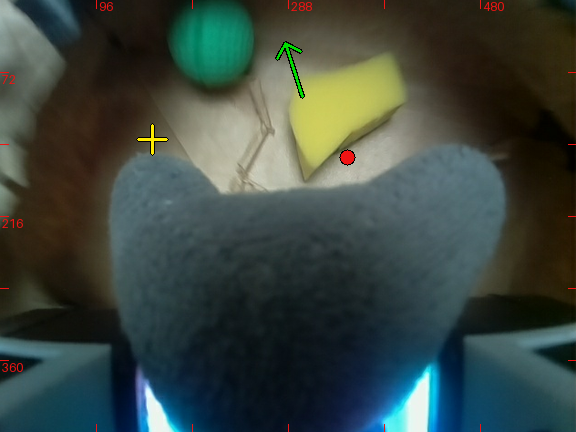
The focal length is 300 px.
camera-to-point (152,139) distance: 171 mm
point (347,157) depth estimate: 173 mm
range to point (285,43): 171 mm
